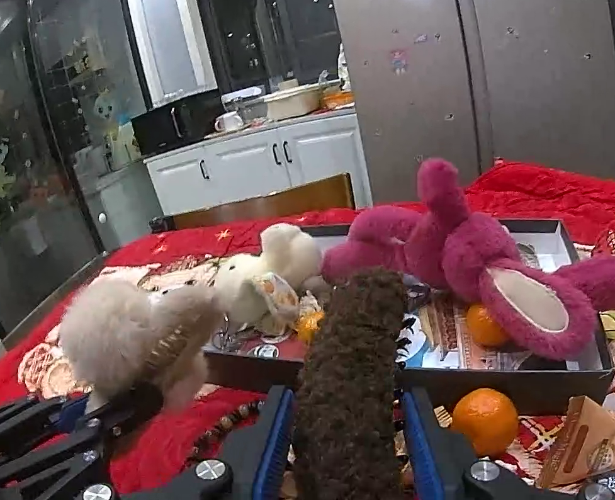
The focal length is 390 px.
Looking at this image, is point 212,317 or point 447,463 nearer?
point 447,463

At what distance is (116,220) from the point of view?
2.111 metres

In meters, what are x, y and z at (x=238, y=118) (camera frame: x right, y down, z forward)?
(-0.371, -0.699, 1.957)

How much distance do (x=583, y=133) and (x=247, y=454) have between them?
133.8cm

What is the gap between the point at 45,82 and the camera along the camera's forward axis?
1.534m

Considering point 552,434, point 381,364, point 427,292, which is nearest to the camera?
point 381,364

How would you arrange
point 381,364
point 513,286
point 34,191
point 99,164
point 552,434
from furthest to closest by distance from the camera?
point 99,164 → point 34,191 → point 513,286 → point 552,434 → point 381,364

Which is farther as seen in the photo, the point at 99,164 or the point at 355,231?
the point at 99,164

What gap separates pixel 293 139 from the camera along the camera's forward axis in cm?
178.5

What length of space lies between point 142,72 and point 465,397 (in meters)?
2.625

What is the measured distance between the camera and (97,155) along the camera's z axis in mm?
1940

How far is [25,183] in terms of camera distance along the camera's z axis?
58.88 inches

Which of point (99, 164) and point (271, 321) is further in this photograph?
point (99, 164)

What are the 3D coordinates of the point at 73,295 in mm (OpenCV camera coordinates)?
(-391, 63, 556)

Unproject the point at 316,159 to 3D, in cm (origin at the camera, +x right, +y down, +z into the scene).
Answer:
(3.7, -42.9, 179.3)

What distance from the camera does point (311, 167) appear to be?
182.2 cm

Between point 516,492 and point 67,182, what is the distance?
2172mm

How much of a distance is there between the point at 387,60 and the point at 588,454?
122.0cm

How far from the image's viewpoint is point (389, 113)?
1204 mm

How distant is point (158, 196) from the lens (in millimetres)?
2189

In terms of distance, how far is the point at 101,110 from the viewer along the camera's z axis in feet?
6.228

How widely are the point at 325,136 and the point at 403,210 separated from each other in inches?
59.58

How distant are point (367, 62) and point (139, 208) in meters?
1.715
